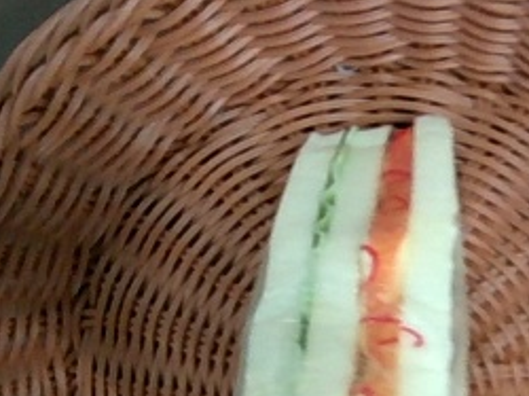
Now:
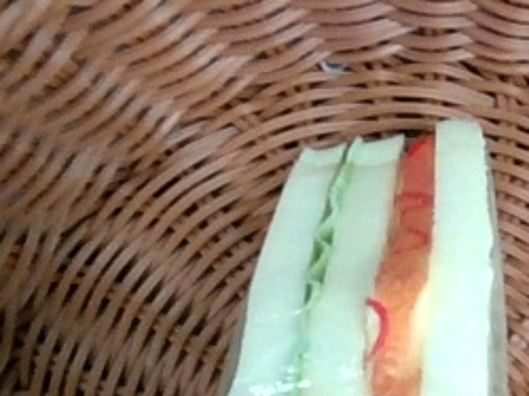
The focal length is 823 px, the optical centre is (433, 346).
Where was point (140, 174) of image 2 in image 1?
[191, 146]
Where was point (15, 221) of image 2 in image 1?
[94, 176]
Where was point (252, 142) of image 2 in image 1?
[279, 125]
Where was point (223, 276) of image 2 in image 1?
[248, 229]
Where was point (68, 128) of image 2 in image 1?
[137, 107]
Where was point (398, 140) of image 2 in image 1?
[386, 130]
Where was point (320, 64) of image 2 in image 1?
[336, 66]
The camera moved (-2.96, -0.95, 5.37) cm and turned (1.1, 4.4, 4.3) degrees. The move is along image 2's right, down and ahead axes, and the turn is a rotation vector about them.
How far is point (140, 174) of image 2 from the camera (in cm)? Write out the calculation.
Same point in image 1: (191, 146)
Lens distortion: small
Corrected for the turn = (191, 146) rotated by (-1.1, -4.4, -4.3) degrees = (108, 179)
Shift in x = 108 - 140 = -32 px
Pixels from centre = 108 - 433 = -325 px
Depth = (focal length * move right - pixels from centre * move ahead) / shift = (823 * (-2.96) - (-325) * 5.37) / (-32) = (-2436.08 - (-1745.25)) / (-32) = -690.83 / (-32) = 21.6 cm
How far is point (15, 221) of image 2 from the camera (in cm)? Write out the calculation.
Same point in image 1: (94, 176)
Lens distortion: small
Corrected for the turn = (94, 176) rotated by (-1.1, -4.4, -4.3) degrees = (7, 216)
Shift in x = 7 - 15 = -8 px, too small to triangulate
Depth by eye ~ 20.1 cm
